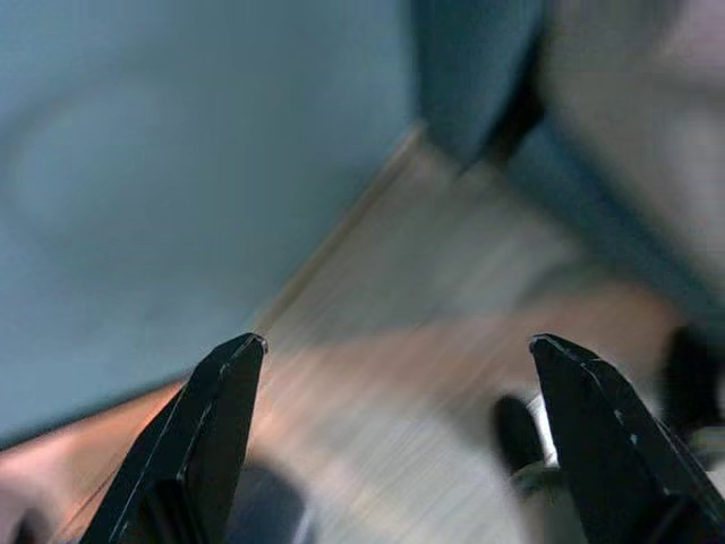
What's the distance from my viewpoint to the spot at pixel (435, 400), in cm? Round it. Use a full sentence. Seen from the camera, the spot at pixel (435, 400) lies at a depth of 65 cm.
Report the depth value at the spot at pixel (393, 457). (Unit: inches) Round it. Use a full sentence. From where the picture was taken, the spot at pixel (393, 457) is about 26 in away.
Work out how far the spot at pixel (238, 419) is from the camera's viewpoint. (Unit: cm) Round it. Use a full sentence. The distance between the lens and the spot at pixel (238, 419) is 9 cm.
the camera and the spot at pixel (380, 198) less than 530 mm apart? Nope.
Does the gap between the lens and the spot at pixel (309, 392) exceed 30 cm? Yep.
